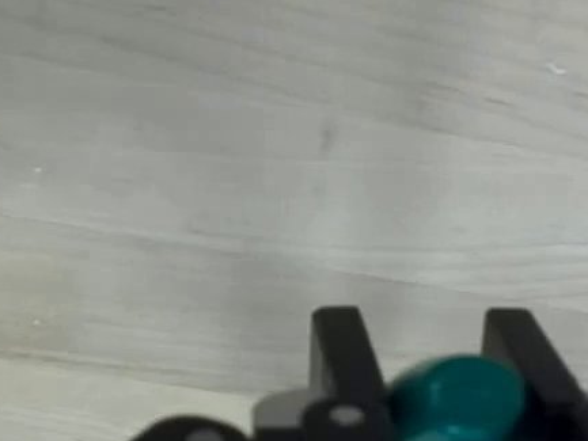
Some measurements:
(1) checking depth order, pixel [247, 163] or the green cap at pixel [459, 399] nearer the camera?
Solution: The green cap at pixel [459, 399].
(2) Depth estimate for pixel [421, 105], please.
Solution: 25.5 cm.
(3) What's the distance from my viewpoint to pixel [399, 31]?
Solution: 24.8 cm.
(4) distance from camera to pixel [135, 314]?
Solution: 27.0 cm.
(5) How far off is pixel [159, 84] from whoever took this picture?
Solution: 24.8 cm.
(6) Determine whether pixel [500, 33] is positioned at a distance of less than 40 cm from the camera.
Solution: Yes.
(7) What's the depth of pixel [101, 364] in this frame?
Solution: 27.4 cm.
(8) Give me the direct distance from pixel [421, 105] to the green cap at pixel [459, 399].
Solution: 12.4 cm.
